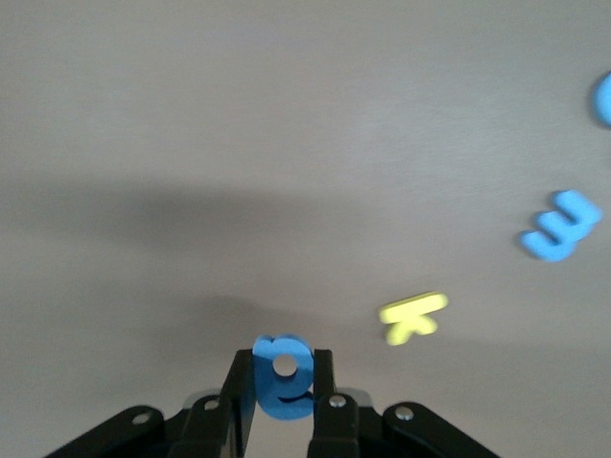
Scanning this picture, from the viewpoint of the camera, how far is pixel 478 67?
0.20 metres

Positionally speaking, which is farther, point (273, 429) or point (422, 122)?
point (273, 429)

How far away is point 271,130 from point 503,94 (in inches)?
4.96

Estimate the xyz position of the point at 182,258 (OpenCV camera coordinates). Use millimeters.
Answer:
(-70, 17, 224)

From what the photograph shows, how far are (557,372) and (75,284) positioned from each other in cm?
28.4

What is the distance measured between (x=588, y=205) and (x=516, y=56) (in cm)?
8.6

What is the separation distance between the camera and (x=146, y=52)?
0.693ft

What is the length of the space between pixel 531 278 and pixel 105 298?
0.24m

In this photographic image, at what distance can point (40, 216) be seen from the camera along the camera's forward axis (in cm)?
22.5

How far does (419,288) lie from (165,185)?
154mm

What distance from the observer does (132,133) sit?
217mm

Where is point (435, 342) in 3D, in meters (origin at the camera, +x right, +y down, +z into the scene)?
(0.074, 0.065, 0.223)

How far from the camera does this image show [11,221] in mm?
226

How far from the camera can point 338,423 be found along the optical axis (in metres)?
0.11

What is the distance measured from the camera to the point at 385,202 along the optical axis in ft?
0.71

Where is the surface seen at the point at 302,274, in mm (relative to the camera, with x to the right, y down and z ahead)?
(-1, 26, 222)

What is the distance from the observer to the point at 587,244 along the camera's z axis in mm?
212

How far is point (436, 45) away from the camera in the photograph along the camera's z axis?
0.20 metres

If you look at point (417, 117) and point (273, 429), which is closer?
point (417, 117)

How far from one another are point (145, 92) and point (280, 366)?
0.532 ft
